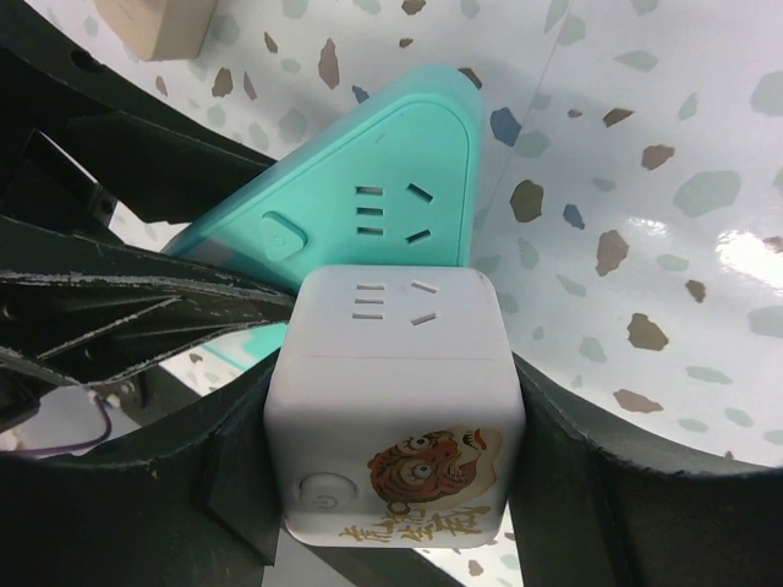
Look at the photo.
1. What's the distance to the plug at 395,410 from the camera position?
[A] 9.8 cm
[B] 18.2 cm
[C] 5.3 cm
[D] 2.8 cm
A
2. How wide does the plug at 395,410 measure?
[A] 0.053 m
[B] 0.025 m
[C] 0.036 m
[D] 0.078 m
A
